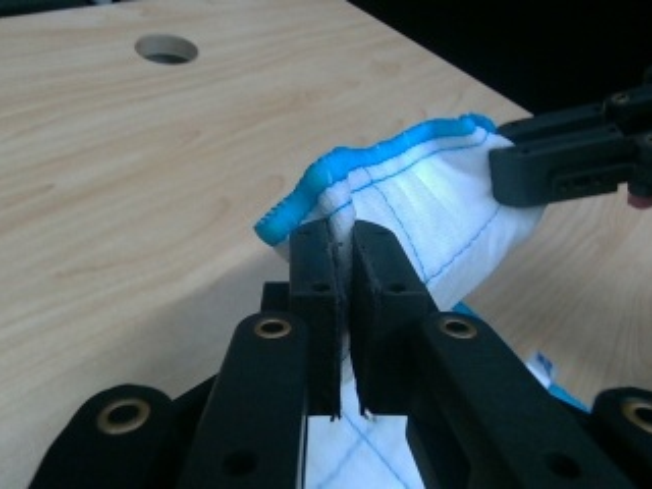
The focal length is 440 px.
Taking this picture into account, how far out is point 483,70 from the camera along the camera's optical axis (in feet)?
1.83

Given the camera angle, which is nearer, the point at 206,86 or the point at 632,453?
the point at 632,453

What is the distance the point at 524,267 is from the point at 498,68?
365mm

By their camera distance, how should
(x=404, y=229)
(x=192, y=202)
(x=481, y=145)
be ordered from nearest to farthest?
(x=404, y=229) → (x=481, y=145) → (x=192, y=202)

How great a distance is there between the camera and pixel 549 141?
0.525 feet

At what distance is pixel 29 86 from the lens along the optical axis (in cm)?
28.1

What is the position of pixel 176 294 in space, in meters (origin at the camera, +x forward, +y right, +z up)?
(0.209, -0.072, -0.024)

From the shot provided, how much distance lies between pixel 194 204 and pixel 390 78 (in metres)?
0.24

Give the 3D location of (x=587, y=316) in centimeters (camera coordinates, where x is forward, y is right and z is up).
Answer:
(26.9, 15.3, -4.3)

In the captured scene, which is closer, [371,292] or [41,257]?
[371,292]

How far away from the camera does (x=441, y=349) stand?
0.219ft

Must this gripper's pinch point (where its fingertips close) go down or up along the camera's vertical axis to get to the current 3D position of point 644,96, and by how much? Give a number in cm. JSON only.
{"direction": "up", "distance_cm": 6.1}

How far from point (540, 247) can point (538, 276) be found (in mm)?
28

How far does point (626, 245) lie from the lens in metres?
0.33

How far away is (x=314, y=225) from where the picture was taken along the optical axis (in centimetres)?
10.2

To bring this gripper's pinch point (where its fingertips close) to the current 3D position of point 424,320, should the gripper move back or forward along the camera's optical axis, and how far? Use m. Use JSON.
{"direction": "back", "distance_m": 0.040}

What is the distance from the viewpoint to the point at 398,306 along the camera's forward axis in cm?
7.6

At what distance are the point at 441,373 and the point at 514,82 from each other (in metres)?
0.57

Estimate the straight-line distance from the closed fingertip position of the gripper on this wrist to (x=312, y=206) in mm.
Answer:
19

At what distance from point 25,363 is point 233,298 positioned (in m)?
0.09

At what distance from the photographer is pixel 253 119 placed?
317mm

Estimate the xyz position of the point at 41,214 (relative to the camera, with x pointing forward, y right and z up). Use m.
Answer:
(0.218, -0.147, 0.015)

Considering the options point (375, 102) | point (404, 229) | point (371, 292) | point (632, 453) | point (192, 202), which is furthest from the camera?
point (375, 102)

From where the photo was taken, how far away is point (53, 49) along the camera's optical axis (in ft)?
1.03

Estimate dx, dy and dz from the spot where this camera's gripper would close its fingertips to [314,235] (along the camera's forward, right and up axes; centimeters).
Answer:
(-1.6, -0.5, 1.0)

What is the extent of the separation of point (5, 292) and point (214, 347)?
97 mm
